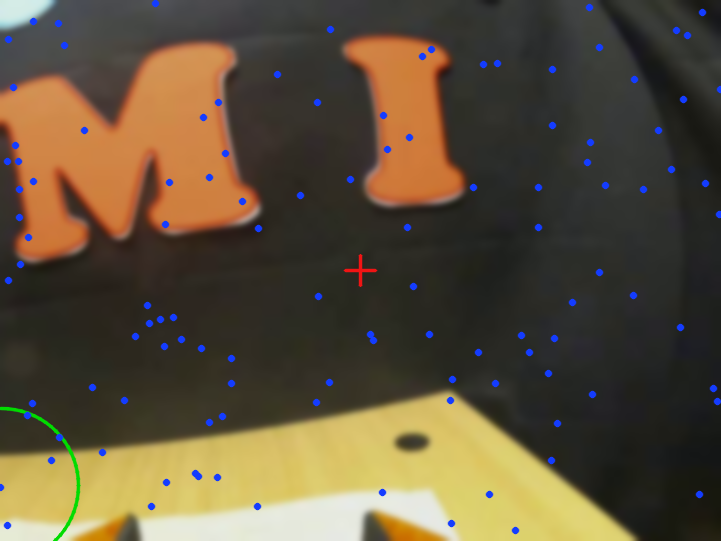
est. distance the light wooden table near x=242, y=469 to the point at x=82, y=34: 807 millimetres
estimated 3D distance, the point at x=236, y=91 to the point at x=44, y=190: 326 millimetres
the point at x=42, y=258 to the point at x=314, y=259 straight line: 415 millimetres
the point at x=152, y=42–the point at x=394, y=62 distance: 373 millimetres
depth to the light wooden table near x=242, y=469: 526 millimetres
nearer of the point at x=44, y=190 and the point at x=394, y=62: The point at x=44, y=190
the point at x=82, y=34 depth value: 471 millimetres
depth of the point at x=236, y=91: 563 millimetres
